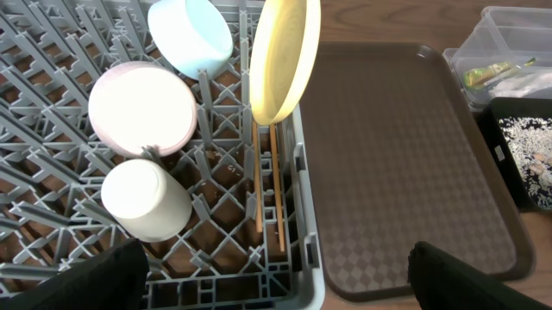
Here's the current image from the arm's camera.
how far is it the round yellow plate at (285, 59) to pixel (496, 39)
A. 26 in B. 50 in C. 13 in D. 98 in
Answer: C.
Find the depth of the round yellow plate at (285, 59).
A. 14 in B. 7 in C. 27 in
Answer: A.
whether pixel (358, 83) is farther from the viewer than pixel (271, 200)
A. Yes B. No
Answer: A.
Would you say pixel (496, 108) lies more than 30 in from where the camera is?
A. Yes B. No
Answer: B.
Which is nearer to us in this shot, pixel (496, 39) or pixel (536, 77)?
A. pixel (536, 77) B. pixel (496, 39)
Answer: B.
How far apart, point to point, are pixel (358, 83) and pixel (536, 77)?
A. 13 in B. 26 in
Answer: A.
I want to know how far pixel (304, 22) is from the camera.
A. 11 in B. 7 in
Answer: A.
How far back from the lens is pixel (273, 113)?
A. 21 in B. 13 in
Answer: B.
